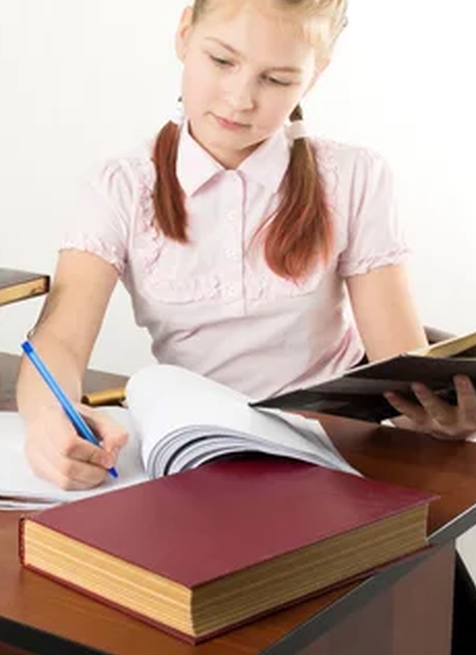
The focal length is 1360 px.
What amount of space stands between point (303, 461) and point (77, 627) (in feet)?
1.10

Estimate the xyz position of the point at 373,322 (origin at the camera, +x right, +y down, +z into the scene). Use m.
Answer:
(0.18, -0.01, 1.86)

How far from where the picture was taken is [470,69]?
10.4 ft

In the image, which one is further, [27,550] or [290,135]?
[290,135]

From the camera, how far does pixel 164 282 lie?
1843mm

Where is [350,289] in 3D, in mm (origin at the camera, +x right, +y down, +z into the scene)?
(157, -54, 1902)

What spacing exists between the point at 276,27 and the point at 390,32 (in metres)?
1.61

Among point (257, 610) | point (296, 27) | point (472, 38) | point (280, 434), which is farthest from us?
point (472, 38)

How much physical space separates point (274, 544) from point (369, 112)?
7.61 ft

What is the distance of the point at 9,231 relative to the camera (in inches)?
137

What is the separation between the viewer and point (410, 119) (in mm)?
3219

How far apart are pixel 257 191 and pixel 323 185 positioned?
9 centimetres

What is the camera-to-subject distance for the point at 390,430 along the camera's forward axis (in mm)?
1571

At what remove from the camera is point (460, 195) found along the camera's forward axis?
3.22 meters

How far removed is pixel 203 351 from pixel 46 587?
0.83 metres

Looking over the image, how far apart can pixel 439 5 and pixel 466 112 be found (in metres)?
0.26

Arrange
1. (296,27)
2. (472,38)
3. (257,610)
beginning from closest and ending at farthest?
(257,610) → (296,27) → (472,38)

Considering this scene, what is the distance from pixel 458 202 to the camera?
322cm

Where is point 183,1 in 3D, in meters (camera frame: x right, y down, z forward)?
(-0.13, -0.80, 3.32)

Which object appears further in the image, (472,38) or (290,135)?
(472,38)

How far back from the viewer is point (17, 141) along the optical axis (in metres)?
3.45

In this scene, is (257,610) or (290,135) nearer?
(257,610)

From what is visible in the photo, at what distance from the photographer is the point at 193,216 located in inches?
72.6
